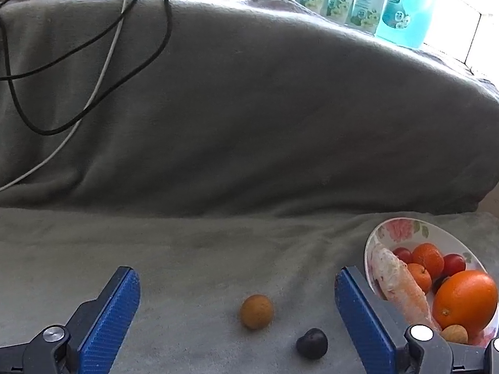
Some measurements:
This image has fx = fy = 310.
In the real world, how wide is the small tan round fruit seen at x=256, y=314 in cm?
2.6 centimeters.
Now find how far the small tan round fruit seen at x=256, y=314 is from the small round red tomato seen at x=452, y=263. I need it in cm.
22.2 centimeters.
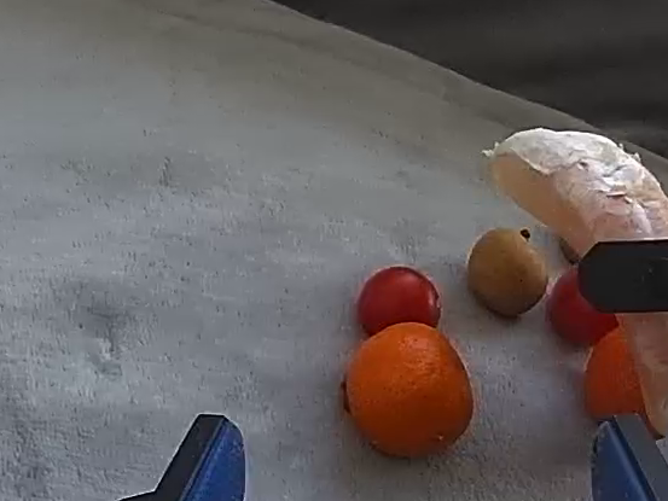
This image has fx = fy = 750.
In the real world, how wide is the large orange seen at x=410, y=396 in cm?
3.3 centimeters.
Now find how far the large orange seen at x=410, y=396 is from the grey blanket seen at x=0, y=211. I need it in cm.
13.0 centimeters.
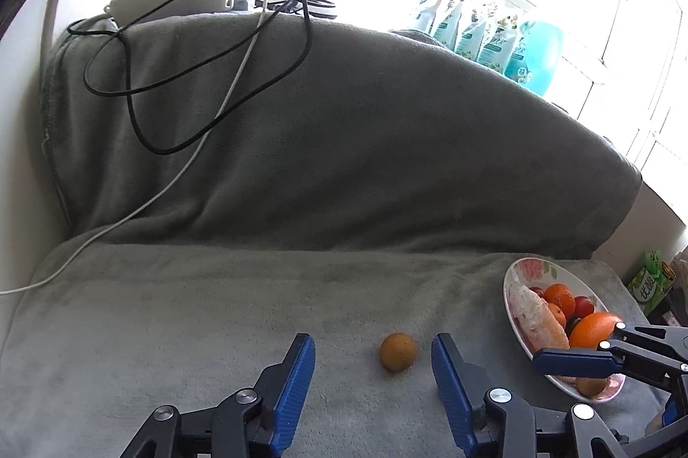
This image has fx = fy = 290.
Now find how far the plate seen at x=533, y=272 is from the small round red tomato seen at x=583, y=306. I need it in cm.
7.2 centimeters.
